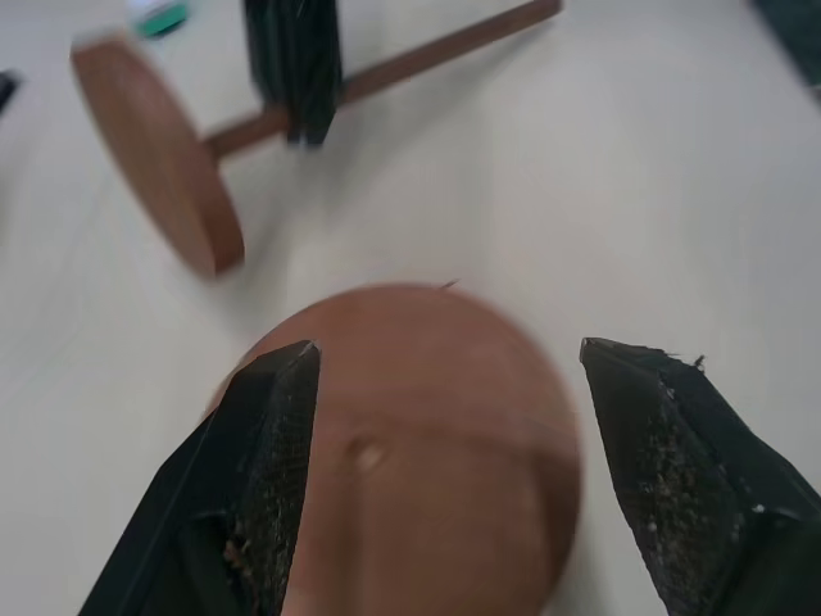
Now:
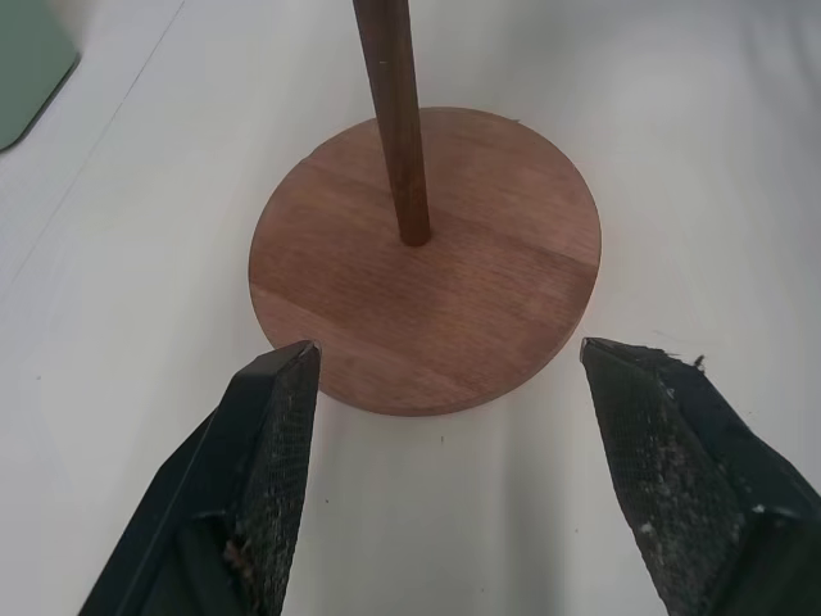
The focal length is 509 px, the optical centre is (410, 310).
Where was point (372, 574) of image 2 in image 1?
out of view
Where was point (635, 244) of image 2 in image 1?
hidden
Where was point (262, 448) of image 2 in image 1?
on the gripper
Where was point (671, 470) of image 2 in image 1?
on the gripper
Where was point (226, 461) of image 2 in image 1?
on the gripper
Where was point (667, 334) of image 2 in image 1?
hidden
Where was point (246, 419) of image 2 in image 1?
on the gripper
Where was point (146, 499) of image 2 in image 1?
on the gripper
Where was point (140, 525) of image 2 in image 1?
on the gripper
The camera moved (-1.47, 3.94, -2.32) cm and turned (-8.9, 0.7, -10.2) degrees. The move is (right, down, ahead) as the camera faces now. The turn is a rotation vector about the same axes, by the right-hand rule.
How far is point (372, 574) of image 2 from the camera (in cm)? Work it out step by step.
Match in image 1: out of view, so can't triangulate
Depth ~ 16.1 cm
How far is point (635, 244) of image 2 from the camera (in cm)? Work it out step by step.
Match in image 1: hidden, so can't triangulate
Depth ~ 19.6 cm
